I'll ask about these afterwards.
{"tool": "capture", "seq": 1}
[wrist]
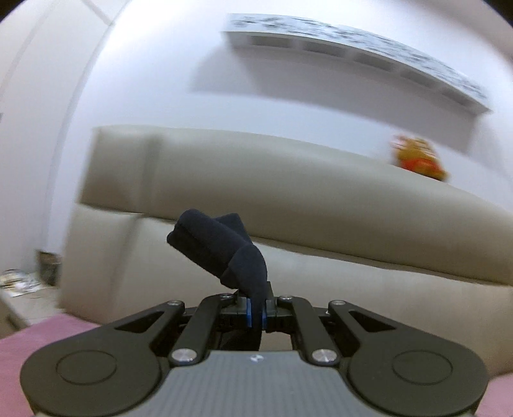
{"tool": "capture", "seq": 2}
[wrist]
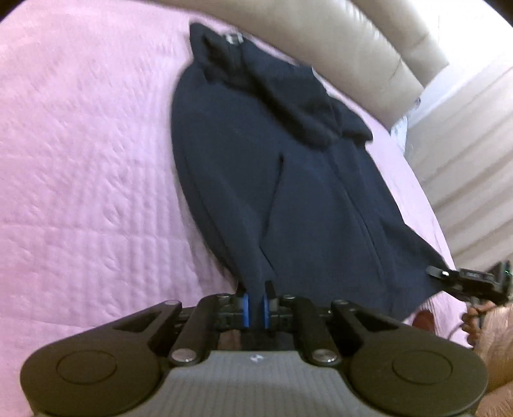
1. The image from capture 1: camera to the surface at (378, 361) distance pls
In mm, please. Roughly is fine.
54
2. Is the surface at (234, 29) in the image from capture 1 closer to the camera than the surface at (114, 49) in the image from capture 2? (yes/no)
no
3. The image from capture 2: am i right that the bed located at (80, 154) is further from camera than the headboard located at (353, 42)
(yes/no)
no
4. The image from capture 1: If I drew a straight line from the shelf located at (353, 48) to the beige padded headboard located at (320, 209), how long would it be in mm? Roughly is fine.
688
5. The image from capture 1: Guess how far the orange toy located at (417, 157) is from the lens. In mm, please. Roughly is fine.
706
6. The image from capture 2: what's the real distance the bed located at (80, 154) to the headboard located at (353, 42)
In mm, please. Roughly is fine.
951
